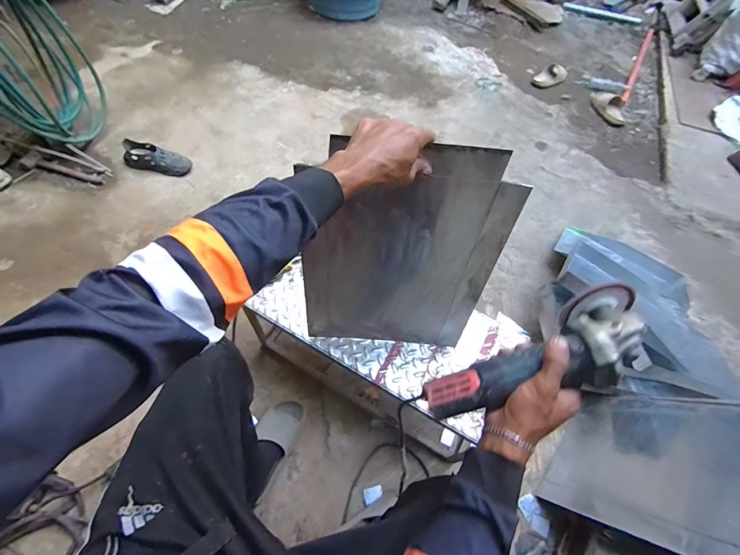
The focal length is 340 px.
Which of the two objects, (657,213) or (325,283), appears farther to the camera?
(657,213)

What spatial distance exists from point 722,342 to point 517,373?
1.46 metres

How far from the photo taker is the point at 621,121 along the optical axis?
1941mm

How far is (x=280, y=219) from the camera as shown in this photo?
331 mm

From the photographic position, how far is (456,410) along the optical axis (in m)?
0.41

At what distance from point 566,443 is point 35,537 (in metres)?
1.39

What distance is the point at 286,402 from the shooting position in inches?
40.14

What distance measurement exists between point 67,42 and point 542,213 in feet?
7.88

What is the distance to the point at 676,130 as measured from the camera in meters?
1.90

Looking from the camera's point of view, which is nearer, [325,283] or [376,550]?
[376,550]

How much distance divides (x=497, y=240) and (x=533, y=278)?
0.86 m

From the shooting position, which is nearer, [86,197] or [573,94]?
[86,197]

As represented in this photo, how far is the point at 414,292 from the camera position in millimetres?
716

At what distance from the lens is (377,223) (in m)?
0.58

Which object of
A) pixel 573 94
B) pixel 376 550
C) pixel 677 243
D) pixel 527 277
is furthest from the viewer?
pixel 573 94

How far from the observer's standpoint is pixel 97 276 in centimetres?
24.9

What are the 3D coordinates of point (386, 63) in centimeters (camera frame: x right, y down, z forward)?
(10.3, -134.3, 214.4)

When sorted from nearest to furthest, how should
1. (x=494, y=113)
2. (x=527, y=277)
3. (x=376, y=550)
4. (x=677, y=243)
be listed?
(x=376, y=550)
(x=527, y=277)
(x=677, y=243)
(x=494, y=113)

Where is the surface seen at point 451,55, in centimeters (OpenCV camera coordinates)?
(52.9, -144.0, 222.2)

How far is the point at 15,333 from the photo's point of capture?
0.20 m

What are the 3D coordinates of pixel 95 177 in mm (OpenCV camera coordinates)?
(-1142, -416, 1426)

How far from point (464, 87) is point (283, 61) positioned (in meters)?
1.12

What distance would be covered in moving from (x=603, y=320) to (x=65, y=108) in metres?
2.11
